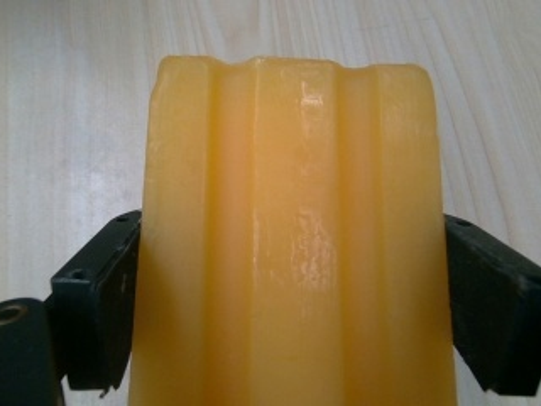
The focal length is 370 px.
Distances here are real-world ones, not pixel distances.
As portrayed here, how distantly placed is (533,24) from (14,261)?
334 millimetres

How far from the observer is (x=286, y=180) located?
0.079 metres

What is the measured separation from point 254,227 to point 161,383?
37 mm

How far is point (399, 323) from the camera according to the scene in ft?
0.250

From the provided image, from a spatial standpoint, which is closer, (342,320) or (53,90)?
(342,320)

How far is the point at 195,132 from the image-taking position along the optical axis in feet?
0.266

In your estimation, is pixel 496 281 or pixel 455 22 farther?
pixel 455 22

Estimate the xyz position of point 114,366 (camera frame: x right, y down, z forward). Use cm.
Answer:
(-3.0, 3.1, 6.8)

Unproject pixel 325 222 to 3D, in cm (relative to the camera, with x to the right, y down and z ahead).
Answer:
(1.2, 0.4, 7.9)

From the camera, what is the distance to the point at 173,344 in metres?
0.074

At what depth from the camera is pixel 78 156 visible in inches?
7.91

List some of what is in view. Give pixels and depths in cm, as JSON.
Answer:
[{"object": "yellow-orange ribbed block", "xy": [289, 210], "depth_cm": 7.8}]

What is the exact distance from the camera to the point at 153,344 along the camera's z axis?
7.4 centimetres

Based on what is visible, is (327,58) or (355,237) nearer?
(355,237)

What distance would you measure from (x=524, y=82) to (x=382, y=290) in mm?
216

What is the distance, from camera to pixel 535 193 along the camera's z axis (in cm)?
20.9

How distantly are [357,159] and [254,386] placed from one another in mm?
52

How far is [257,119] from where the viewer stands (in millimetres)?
81
